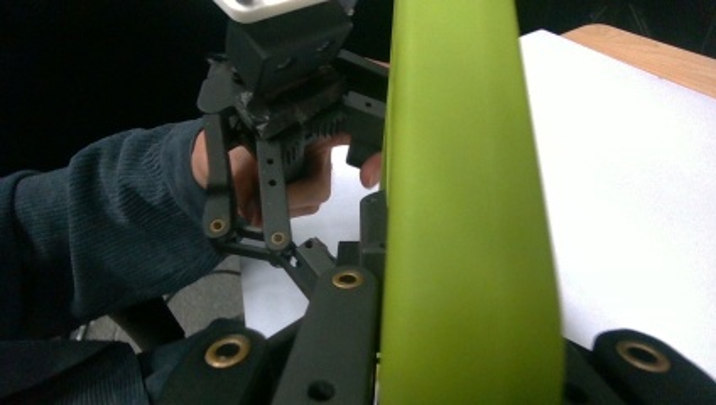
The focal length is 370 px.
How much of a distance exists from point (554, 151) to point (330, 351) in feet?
1.227

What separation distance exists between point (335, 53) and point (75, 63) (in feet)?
2.452

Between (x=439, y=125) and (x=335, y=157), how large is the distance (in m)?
0.381

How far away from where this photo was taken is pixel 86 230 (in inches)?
9.78

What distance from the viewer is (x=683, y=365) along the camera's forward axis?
0.061 metres

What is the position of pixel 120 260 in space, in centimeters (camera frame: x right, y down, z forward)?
(-17.0, 4.3, 26.2)

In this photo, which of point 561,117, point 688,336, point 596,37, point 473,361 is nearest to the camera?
point 473,361

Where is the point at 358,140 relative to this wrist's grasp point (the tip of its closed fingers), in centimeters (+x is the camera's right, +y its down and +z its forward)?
(-0.8, -3.6, 6.7)

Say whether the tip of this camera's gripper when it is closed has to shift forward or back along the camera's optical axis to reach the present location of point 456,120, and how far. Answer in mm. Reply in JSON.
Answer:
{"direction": "back", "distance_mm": 48}

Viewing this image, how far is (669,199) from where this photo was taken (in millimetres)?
296

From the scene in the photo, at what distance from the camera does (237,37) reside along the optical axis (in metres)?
0.147

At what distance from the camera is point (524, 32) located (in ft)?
4.414

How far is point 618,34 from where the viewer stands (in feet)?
1.733

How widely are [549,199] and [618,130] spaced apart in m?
0.121

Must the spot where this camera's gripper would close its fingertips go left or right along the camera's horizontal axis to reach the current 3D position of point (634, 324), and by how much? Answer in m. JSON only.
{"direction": "right", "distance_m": 0.172}

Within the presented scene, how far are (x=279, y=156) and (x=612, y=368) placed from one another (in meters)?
0.126

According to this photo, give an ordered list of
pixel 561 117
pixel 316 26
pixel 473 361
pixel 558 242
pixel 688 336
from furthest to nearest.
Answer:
pixel 561 117, pixel 558 242, pixel 688 336, pixel 316 26, pixel 473 361

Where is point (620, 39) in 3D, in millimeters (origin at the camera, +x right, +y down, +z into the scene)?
(373, -230, 517)

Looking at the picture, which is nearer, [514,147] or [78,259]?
[514,147]

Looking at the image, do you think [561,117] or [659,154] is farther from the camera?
[561,117]

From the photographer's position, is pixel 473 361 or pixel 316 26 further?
pixel 316 26

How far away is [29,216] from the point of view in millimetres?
259

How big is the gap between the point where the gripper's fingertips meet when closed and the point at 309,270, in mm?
38

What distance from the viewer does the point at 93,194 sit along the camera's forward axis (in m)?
0.248

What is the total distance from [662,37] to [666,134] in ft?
4.225

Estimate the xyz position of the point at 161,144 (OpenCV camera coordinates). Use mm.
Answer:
(-126, -37, 234)

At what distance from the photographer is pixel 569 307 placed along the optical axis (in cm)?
25.5
